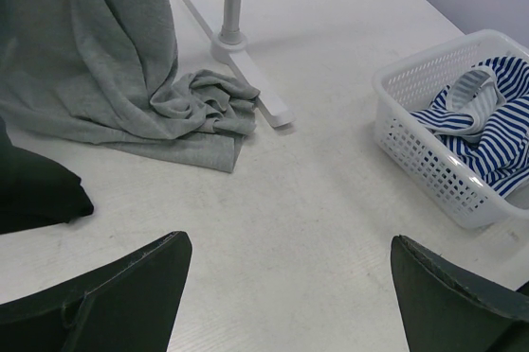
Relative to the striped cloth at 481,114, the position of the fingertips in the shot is lower.
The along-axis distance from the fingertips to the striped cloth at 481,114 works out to 31.8 cm.
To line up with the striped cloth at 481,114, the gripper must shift right.
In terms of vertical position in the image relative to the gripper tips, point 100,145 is further up.
